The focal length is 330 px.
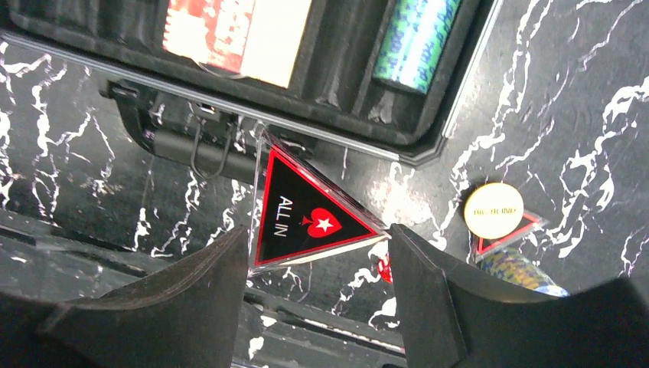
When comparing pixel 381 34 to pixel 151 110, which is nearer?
pixel 381 34

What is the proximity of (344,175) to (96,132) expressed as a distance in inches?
8.40

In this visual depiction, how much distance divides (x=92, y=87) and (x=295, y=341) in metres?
0.293

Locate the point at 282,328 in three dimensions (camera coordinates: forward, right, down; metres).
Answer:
(0.331, -0.042, 0.141)

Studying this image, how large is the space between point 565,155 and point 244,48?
10.57 inches

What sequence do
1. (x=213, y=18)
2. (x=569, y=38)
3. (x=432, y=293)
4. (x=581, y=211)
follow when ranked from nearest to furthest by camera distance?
1. (x=432, y=293)
2. (x=213, y=18)
3. (x=569, y=38)
4. (x=581, y=211)

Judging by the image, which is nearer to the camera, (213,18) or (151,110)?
(213,18)

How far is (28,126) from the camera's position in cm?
27.7

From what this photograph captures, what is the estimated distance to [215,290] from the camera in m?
0.098

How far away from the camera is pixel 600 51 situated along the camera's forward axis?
0.827 ft

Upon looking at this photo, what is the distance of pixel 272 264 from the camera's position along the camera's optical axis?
6.02 inches

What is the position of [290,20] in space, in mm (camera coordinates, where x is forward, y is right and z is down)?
(221, -23, -112)

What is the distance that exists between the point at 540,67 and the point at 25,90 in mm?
414

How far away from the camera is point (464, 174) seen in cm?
28.0

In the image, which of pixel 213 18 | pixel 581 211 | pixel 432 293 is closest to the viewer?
pixel 432 293

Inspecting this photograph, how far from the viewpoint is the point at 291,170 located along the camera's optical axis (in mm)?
140

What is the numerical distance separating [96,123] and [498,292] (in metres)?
0.316

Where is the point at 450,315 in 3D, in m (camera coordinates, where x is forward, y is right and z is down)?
(0.077, 0.029, 0.030)

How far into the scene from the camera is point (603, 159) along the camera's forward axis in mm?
274

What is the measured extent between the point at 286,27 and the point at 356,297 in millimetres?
239

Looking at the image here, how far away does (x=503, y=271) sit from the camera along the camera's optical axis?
270 mm

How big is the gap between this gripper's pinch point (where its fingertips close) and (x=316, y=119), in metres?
0.105

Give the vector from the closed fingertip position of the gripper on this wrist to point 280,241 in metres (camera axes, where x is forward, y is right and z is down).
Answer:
(0.000, -0.012, 0.007)

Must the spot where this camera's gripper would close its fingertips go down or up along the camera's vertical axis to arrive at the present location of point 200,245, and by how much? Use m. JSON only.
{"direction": "down", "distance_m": 0.036}

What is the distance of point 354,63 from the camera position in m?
0.247

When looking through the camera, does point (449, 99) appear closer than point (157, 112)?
Yes

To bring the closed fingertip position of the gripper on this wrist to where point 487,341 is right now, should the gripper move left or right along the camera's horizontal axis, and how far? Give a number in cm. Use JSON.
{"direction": "right", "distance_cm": 3.7}
